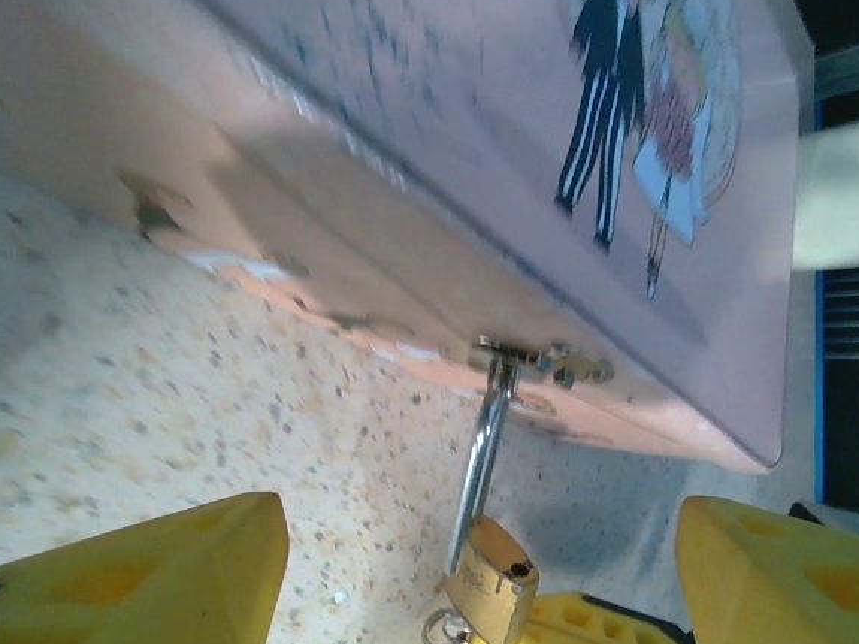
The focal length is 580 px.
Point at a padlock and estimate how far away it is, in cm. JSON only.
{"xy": [493, 586], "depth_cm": 15.4}
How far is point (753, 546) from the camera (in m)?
0.071
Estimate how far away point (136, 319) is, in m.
0.132
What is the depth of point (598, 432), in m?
0.199
